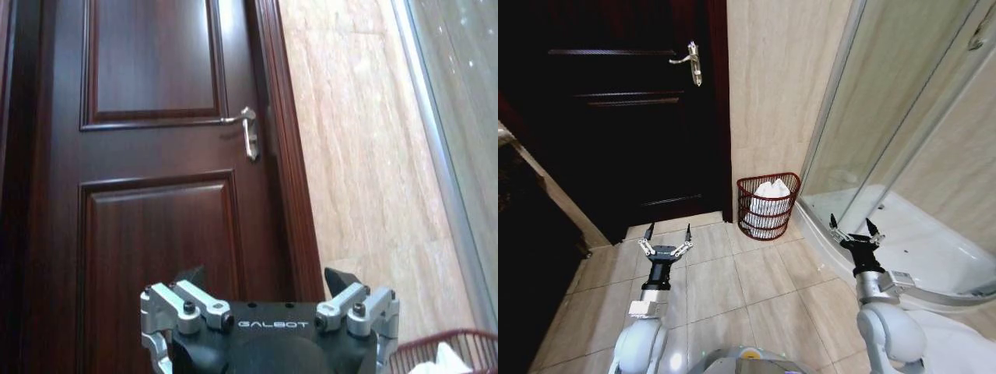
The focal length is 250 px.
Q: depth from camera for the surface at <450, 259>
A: 0.775 m
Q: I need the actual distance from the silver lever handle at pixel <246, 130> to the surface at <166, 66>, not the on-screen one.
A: 0.302 m
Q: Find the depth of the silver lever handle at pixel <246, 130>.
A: 0.819 m
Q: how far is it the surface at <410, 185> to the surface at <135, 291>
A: 0.845 m
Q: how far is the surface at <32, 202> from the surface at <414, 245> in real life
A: 1.054 m
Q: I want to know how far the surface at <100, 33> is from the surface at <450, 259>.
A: 1.207 m
